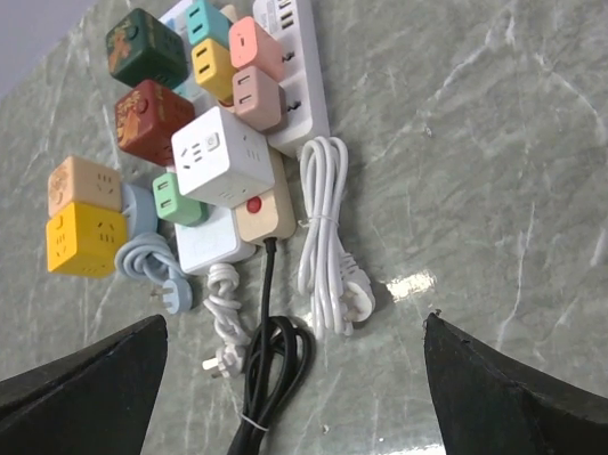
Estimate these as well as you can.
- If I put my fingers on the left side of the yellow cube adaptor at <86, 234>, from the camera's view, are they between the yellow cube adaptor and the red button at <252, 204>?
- no
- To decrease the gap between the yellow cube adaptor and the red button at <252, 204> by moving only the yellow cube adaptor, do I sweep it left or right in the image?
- right
